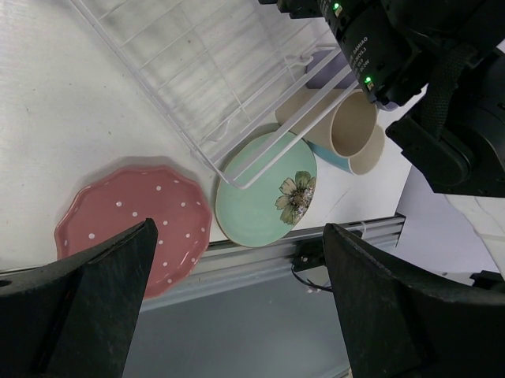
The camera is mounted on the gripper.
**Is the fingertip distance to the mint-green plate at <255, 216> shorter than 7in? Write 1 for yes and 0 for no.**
0

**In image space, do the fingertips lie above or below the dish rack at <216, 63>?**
below

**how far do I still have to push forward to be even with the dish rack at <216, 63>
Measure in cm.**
29.4

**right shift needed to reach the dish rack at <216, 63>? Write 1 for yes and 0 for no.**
0

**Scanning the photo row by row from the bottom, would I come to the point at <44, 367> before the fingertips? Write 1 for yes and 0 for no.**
1

